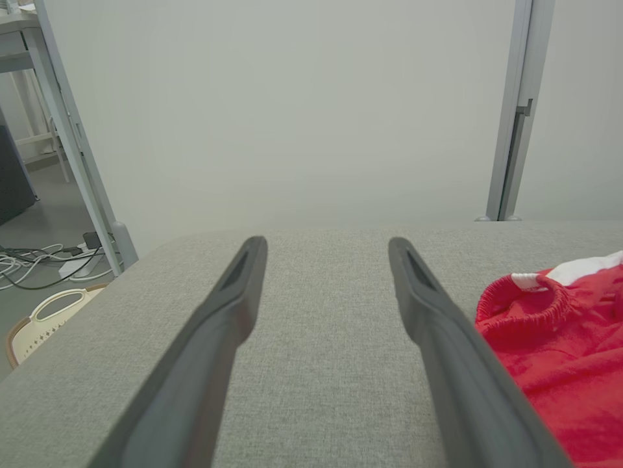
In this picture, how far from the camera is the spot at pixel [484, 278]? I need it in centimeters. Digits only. 31.3
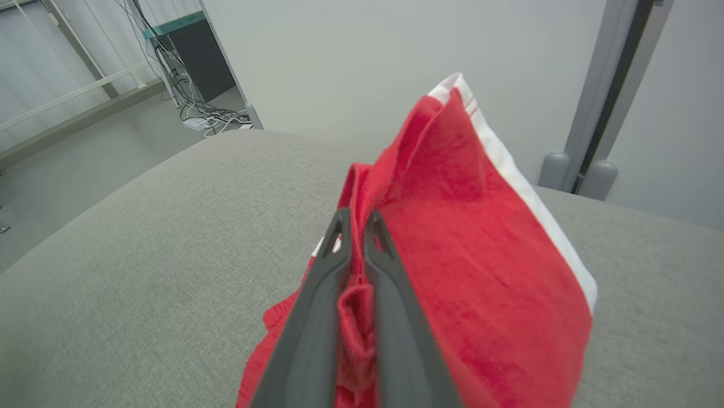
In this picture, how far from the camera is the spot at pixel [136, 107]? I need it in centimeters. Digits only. 203.7
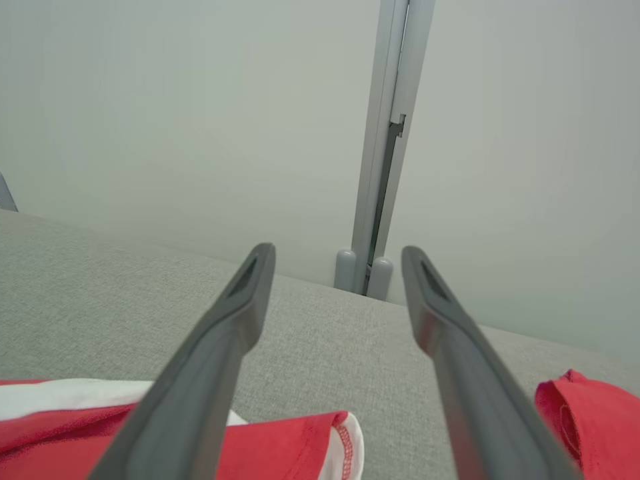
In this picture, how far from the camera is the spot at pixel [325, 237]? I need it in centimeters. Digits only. 63.1
